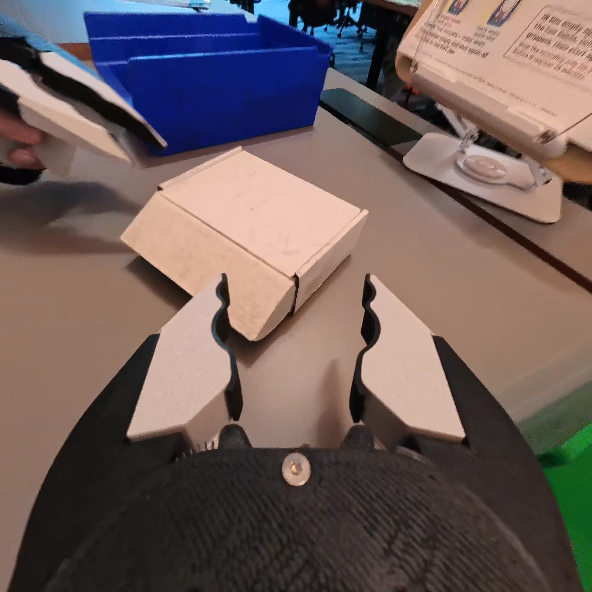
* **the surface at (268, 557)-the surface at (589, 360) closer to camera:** surface at (268, 557)
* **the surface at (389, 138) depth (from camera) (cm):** 44
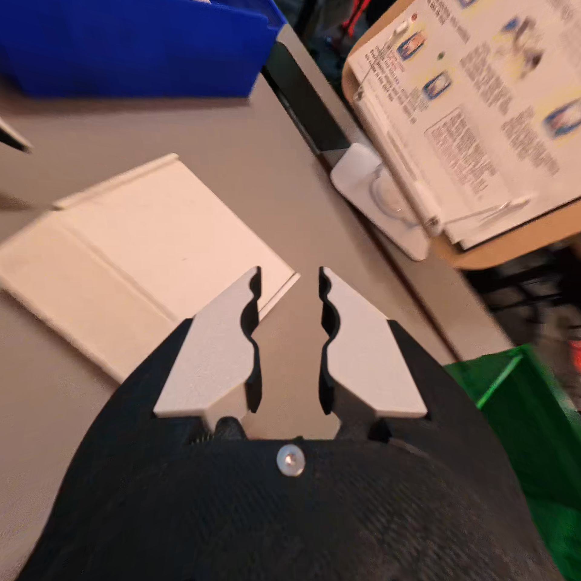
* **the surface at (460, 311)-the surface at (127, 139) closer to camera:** surface at (127, 139)
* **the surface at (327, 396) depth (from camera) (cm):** 7
